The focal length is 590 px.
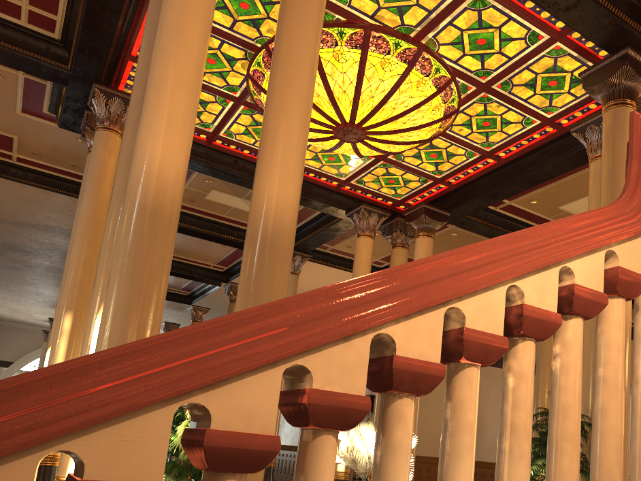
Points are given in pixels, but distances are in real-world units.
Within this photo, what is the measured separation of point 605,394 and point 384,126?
7.55 metres

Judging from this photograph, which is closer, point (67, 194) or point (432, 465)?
point (67, 194)

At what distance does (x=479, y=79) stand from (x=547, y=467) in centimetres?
767

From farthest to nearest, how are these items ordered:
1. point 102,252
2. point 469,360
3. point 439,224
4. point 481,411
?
1. point 481,411
2. point 439,224
3. point 102,252
4. point 469,360

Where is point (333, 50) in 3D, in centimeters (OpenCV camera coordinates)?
(14, -223, 758)

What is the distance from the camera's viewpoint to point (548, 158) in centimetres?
922

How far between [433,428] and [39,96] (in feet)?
36.4

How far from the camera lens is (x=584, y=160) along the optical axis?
29.5ft

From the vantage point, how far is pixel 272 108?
4.61m

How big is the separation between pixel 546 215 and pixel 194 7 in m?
9.03

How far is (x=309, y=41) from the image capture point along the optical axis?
4.81 meters

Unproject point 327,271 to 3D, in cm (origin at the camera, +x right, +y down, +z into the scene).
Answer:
(22, 89, 1719)

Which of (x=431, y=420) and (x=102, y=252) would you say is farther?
(x=431, y=420)

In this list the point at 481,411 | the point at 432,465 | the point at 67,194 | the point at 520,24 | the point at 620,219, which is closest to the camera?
the point at 620,219

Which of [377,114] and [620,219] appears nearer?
[620,219]

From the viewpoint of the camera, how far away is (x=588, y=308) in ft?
3.57

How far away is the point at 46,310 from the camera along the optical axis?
2757 cm

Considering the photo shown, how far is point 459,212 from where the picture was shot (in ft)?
37.1

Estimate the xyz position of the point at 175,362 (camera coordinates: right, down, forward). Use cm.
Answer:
(-18, 15, 73)

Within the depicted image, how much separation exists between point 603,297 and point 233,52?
782 centimetres

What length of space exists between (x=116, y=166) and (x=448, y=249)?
7925 mm

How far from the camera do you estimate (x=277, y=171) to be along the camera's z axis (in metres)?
4.41

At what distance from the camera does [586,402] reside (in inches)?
266
